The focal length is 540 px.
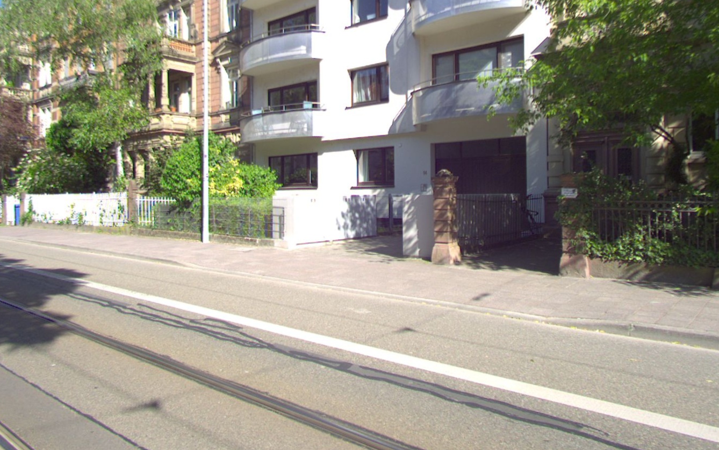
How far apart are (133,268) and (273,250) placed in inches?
136

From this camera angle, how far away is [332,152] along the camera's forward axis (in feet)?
66.3

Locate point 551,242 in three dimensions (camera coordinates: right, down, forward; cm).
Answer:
(496, 42, 1406)

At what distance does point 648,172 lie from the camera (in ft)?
43.5

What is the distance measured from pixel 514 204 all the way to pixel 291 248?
18.7 ft

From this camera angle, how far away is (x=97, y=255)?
47.4 feet

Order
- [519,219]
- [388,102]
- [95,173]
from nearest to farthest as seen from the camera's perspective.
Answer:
1. [519,219]
2. [388,102]
3. [95,173]

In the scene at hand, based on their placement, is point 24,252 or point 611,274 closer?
point 611,274

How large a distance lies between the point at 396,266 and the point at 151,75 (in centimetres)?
1984

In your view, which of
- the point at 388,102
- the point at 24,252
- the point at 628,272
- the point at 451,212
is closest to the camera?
the point at 628,272

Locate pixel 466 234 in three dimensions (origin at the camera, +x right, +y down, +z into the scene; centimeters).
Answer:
(230, 19, 1167)

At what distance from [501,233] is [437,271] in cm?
375

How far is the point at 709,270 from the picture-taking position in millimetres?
7842

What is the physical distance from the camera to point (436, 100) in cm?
1573

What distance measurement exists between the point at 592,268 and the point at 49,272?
10366 mm

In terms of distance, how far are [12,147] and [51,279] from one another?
3212cm

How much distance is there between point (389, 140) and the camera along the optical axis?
18471mm

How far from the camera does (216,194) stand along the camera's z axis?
1632 cm

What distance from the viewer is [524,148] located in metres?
15.8

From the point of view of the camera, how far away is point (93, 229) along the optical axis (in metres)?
20.7

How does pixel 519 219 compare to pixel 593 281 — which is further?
pixel 519 219

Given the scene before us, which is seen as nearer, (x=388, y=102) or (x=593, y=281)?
(x=593, y=281)

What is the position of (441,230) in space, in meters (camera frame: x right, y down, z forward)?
(1.60, 0.10, 10.45)
